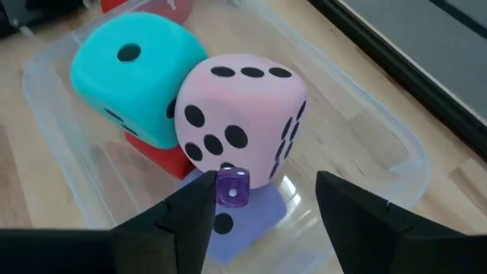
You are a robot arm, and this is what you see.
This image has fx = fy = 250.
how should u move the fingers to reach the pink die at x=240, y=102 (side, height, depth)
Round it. You'd move 1 centimeter left, 2 centimeters up and 5 centimeters forward.
